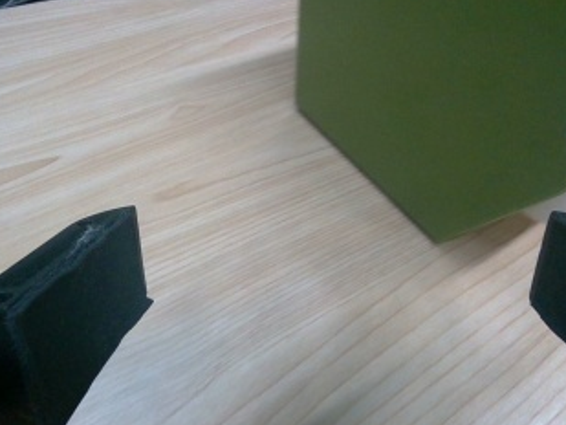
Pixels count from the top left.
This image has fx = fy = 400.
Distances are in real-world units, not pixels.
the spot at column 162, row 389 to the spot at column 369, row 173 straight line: 0.132 m.
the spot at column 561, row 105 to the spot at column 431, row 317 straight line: 0.089 m.
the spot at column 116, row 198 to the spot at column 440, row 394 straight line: 0.163 m.
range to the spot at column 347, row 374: 0.142 m.
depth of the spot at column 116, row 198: 0.194 m.
